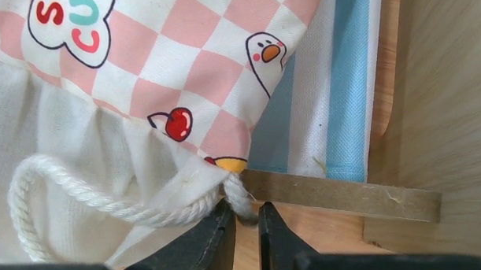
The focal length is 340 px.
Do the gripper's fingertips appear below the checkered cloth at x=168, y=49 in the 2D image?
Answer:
Yes.
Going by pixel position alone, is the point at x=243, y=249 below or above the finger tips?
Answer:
Below.
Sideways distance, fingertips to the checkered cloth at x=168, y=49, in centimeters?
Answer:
2.4 centimeters left.
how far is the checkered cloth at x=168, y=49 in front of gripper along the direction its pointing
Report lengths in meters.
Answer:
Approx. 0.019 meters.
